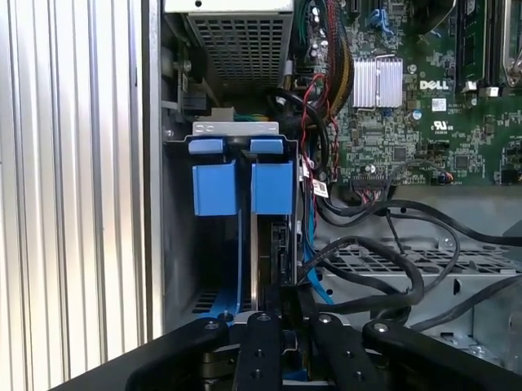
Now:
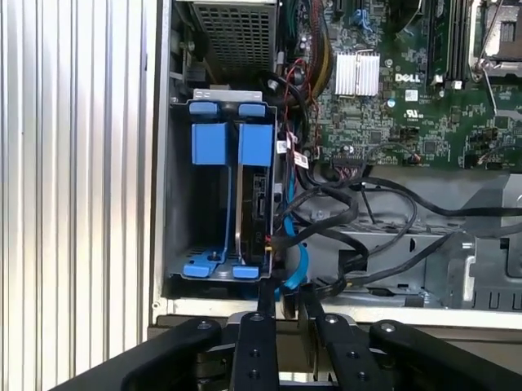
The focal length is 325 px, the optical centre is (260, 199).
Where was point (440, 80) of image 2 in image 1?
[474, 87]
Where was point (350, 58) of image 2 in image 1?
[369, 65]
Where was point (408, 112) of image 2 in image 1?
[435, 123]
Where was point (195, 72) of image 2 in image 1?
[193, 98]
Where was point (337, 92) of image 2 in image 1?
[355, 104]
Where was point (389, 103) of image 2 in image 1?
[414, 114]
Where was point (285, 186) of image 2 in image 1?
[304, 223]
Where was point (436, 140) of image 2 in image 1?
[469, 154]
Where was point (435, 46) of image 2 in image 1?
[465, 47]
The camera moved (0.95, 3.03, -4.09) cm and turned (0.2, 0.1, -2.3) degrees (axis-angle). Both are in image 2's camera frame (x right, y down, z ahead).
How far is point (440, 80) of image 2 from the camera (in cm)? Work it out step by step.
Match in image 1: (474, 87)
Lens distortion: small
With the camera's turn undone = (474, 87) rotated by (-0.2, -0.1, 2.3) degrees = (477, 97)
Parallax in x = 477 - 440 = 37 px
Pixels from centre = 477 - 260 = 217 px
Depth = (focal length × move right - pixels from centre × move ahead) / parallax = (325 × 0.95 - 217 × (-4.09)) / 37 = (308.75 - (-887.53)) / 37 = 1196.28 / 37 = 32.3 cm
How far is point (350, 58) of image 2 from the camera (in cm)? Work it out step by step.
Match in image 1: (369, 65)
Lens distortion: small
With the camera's turn undone = (369, 65) rotated by (-0.2, -0.1, 2.3) degrees = (373, 71)
Parallax in x = 373 - 350 = 23 px
Pixels from centre = 373 - 260 = 113 px
Depth = (focal length × move right - pixels from centre × move ahead) / parallax = (325 × 0.95 - 113 × (-4.09)) / 23 = (308.75 - (-462.17)) / 23 = 770.92 / 23 = 33.5 cm
